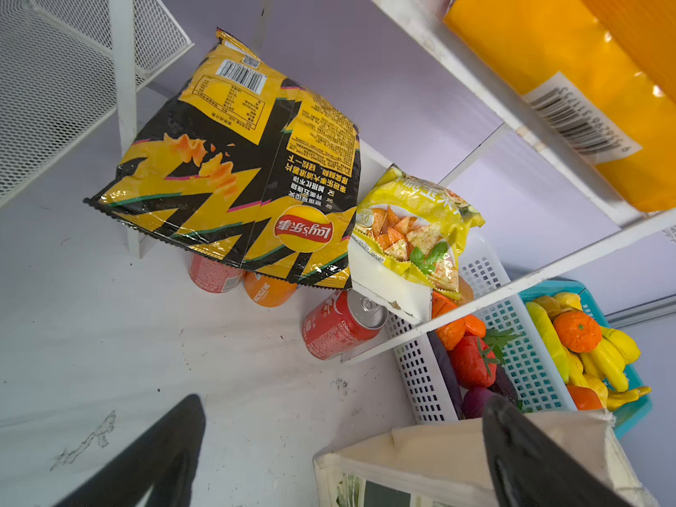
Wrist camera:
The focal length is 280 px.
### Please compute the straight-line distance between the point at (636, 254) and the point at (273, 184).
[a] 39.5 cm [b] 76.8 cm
[b] 76.8 cm

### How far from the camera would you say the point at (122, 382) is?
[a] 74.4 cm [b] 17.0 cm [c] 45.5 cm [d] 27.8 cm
[d] 27.8 cm

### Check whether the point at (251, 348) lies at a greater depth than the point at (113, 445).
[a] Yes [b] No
[a] Yes

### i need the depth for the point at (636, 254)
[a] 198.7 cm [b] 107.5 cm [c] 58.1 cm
[c] 58.1 cm

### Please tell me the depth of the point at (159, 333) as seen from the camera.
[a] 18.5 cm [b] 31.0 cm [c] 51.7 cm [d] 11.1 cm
[b] 31.0 cm

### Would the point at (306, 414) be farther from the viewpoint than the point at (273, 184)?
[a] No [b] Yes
[b] Yes

